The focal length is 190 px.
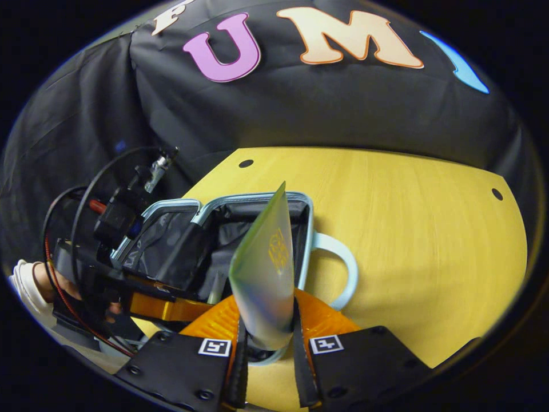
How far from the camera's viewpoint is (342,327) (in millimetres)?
76

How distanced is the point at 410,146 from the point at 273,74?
0.495m

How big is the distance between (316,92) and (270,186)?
35.7cm

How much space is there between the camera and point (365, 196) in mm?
394

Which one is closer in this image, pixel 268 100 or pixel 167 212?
pixel 167 212

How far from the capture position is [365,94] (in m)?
0.382

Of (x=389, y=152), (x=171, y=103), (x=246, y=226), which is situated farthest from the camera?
(x=171, y=103)

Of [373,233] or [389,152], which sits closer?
[373,233]

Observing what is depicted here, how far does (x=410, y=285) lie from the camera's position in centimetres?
21.3

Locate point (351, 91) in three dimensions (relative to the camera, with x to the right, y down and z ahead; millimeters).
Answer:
(222, -374, 392)

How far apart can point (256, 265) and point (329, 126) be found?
0.574 m

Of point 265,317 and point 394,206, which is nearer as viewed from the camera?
point 265,317

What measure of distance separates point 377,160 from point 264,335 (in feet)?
1.891

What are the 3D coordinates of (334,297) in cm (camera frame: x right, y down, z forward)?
(9.7, 16.5, 24.9)

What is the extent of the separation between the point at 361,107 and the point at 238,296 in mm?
581

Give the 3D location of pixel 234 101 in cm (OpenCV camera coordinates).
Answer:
(-13.5, -41.9, 53.8)

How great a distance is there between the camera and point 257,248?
0.248 feet

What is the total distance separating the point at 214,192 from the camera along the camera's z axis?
22.29 inches

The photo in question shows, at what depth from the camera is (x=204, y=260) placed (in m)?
0.322

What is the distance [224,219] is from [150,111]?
758 mm

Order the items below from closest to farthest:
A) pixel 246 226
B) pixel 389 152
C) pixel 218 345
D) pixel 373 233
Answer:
pixel 218 345 < pixel 373 233 < pixel 246 226 < pixel 389 152

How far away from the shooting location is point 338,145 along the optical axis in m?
0.561

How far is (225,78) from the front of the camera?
0.459m
